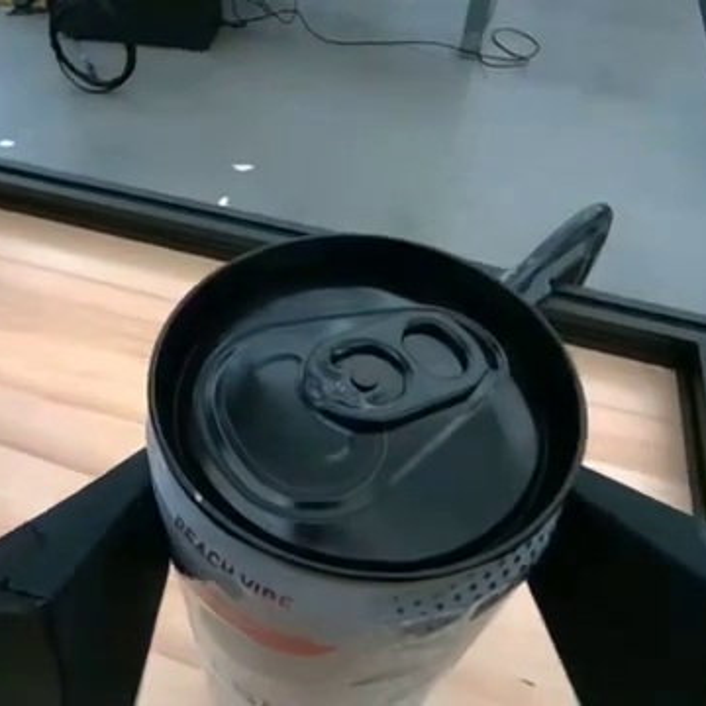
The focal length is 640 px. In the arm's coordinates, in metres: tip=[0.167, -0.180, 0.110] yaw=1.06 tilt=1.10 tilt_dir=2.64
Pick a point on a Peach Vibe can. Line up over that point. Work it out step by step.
Peach Vibe can: pixel (365, 424)
Spot straight below the gripper: (352, 462)
Gap right in the image ≈ -0.001 m
Gap up in the image ≈ -0.012 m, ignoring height (the point only appears above the landing spot because of the viewpoint)
Image right, in the arm's axes = (cos(yaw), sin(yaw)) = (cos(1.06), sin(1.06)) = (0.489, 0.872)
Image up, in the arm's axes = (-sin(yaw), cos(yaw)) = (-0.872, 0.489)
Move = gap right × image right + gap up × image up = -0.001 × (0.489, 0.872) + (-0.012) × (-0.872, 0.489) = (0.010, -0.007) m
Goal = tip + move = (0.167, -0.180) + (0.010, -0.007) = (0.177, -0.187) m
Length of the move = √(0.010² + (-0.007)²) = 0.012 m
Lined up already (within 0.02 m)? 0.012 < 0.02, so yes
